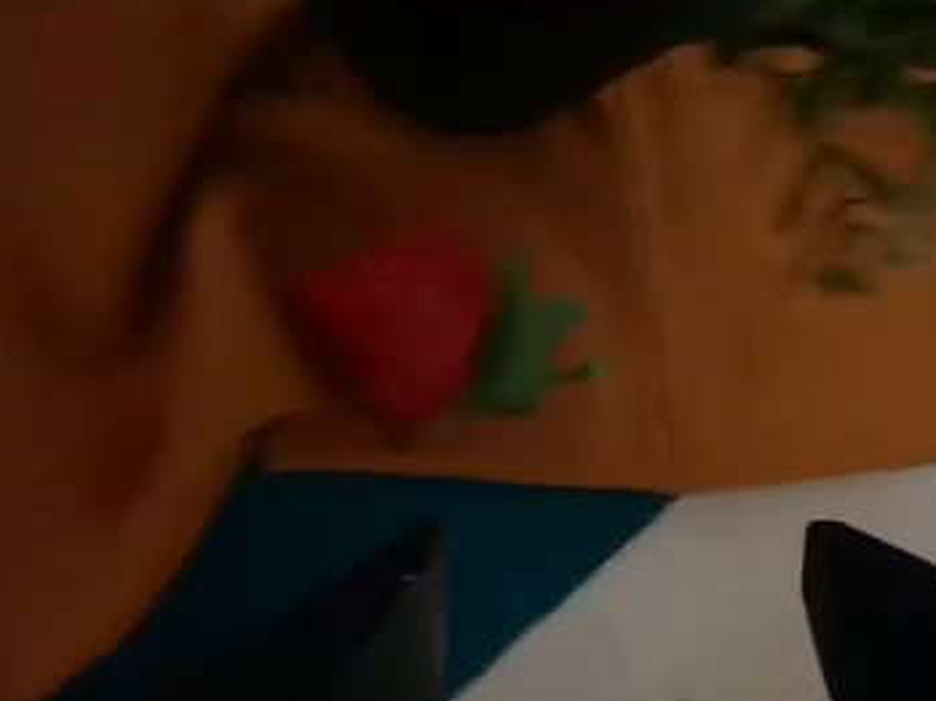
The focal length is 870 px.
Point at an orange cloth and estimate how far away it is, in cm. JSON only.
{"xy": [30, 151], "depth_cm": 12.3}
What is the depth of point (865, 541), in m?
0.10
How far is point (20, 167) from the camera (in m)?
0.12
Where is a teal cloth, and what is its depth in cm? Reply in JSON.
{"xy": [306, 520], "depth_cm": 14.9}
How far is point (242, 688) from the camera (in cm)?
6.4
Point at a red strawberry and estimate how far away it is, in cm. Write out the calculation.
Position in the image: (399, 303)
Opposite edges: (338, 369), (488, 271)
Apparent size = √((488 − 338)² + (369 − 271)²) = 179 px
True size ≈ 3.0 cm
Distance from the camera = focal length × true size ÷ apparent size = 870 × 3.0 ÷ 179 = 14.6 cm
